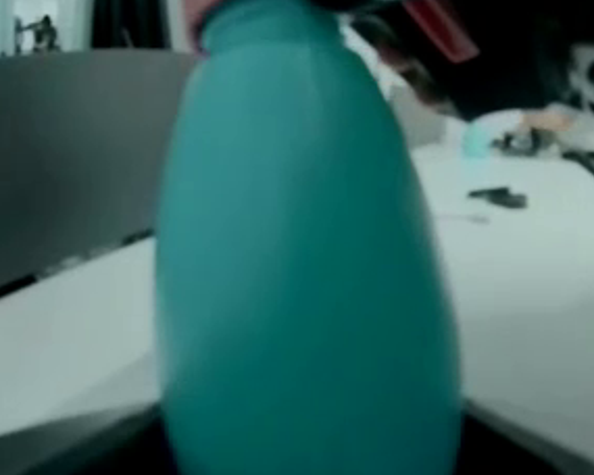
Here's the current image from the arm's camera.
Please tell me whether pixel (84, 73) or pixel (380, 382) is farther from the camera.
Pixel (84, 73) is further away.

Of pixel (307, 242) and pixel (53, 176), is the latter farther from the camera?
yes

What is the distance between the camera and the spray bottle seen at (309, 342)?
The spray bottle seen at (309, 342) sits about 2.3 in away.

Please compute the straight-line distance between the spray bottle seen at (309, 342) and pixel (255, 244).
The distance is about 0.8 in.

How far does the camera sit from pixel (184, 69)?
Looks like 16.1 in.

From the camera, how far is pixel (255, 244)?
Close to 2.3 in.

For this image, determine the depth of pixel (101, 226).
Around 14.1 in.

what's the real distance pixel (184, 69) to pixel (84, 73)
Looks like 5.6 in.

